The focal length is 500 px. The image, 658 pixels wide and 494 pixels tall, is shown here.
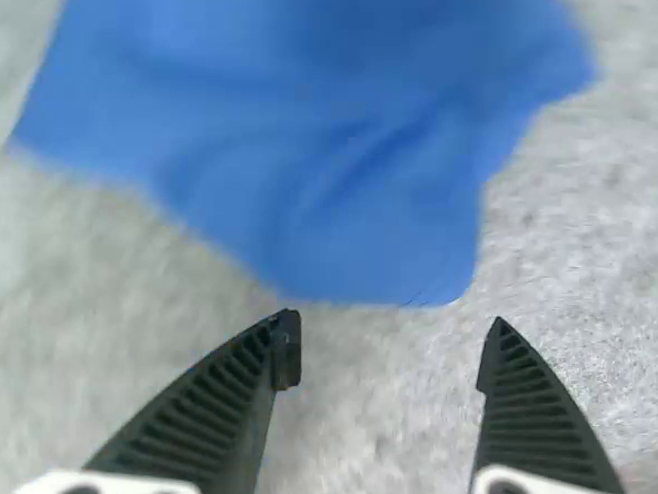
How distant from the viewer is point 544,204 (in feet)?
0.69

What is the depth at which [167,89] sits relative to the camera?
0.17 metres

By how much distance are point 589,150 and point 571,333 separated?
85mm

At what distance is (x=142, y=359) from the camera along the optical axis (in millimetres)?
238

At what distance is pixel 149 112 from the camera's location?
174mm

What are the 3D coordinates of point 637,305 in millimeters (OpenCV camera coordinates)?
(141, 27, 226)

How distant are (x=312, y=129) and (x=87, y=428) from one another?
19.1 centimetres

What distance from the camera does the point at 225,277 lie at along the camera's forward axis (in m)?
0.22

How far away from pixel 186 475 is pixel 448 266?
0.443 ft

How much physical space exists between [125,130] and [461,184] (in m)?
0.12

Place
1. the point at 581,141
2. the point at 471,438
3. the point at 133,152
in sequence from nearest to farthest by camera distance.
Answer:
the point at 133,152
the point at 581,141
the point at 471,438

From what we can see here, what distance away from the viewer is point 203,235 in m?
0.19

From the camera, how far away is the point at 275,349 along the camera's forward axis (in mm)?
116

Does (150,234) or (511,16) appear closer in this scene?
(511,16)

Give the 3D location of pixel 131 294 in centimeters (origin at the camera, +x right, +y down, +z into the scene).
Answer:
(-8.8, 2.1, 22.7)

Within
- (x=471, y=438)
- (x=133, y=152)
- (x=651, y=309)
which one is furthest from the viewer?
(x=471, y=438)

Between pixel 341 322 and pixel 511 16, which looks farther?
pixel 341 322

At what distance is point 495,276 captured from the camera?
0.22 meters

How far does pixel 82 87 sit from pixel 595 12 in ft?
0.61

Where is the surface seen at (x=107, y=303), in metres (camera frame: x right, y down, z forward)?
(-0.100, 0.025, 0.229)

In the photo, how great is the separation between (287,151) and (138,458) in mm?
118

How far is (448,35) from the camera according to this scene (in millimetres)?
187

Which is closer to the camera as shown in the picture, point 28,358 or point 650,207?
point 650,207
